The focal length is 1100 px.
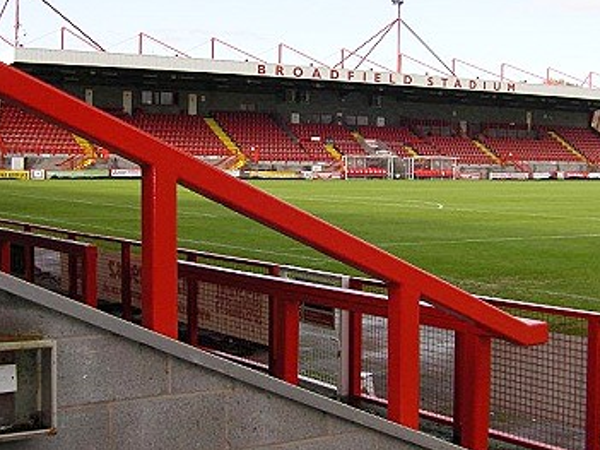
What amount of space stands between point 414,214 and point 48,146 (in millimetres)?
38276

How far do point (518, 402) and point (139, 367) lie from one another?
413 cm

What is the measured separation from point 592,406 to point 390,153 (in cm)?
7123

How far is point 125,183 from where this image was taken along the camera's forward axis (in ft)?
185

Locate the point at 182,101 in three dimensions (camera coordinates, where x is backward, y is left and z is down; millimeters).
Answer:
(-74529, 7969, -8323)

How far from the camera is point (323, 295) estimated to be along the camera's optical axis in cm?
586

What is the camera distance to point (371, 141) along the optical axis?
79.2 metres

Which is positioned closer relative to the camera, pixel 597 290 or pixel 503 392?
pixel 503 392

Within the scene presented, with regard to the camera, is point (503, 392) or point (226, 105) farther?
point (226, 105)

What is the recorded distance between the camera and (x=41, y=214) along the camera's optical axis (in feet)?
103

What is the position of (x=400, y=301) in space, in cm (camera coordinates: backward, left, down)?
(-454, -42, 32)

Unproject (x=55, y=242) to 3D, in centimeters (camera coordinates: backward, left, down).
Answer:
(-1076, 236, 16)

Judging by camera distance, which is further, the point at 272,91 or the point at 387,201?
the point at 272,91

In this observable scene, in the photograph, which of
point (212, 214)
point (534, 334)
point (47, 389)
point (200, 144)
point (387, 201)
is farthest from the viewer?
point (200, 144)

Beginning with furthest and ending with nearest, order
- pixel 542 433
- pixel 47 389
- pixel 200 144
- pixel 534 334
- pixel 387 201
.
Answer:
pixel 200 144 > pixel 387 201 > pixel 542 433 > pixel 534 334 > pixel 47 389

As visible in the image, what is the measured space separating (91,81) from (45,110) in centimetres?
6829

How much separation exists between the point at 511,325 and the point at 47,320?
6.87 feet

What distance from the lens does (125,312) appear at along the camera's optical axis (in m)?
10.8

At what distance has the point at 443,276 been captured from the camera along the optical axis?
58.5 ft

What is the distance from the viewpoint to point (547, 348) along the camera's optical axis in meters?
7.13

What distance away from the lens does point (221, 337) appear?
9066 millimetres

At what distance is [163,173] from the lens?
3906 millimetres

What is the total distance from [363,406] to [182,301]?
299 centimetres
